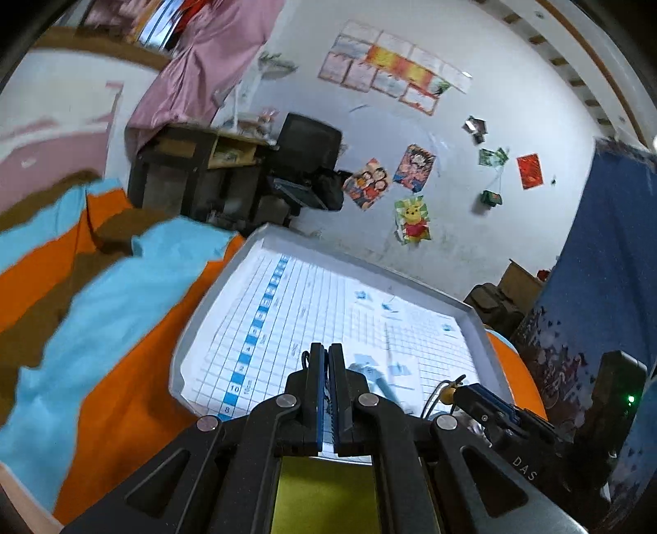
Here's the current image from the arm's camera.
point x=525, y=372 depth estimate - 36.6 cm
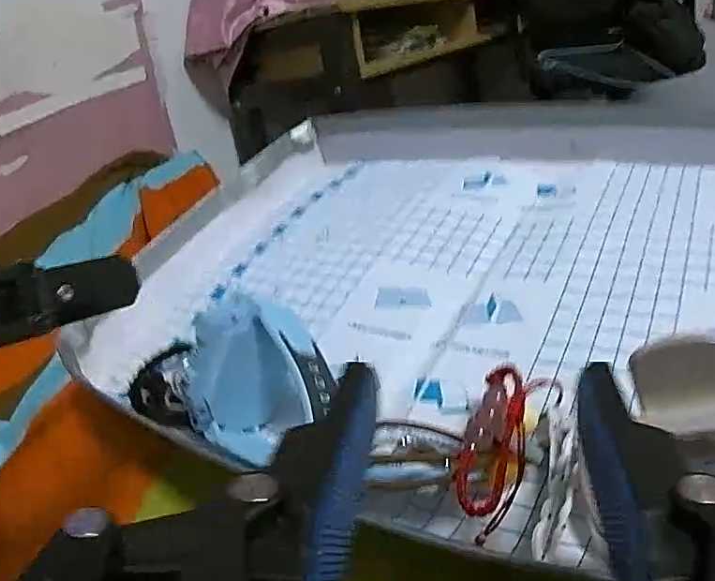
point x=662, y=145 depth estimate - 27.3 cm
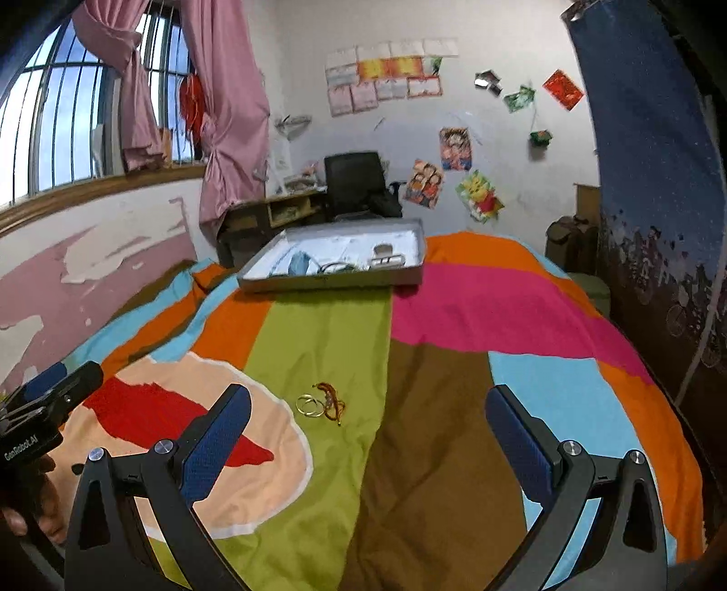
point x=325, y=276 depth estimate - 44.5 cm
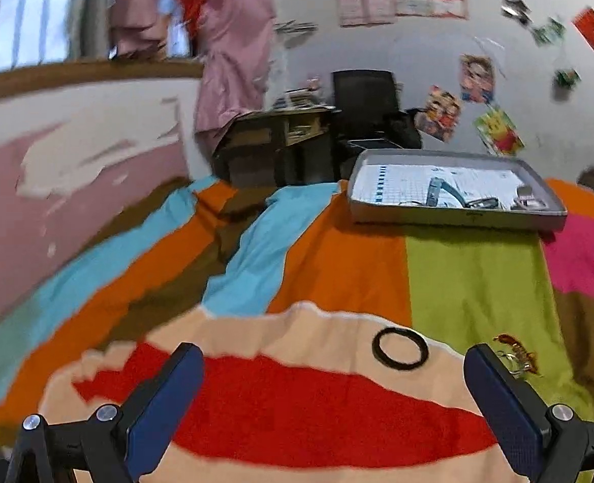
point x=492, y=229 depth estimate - 39.6 cm
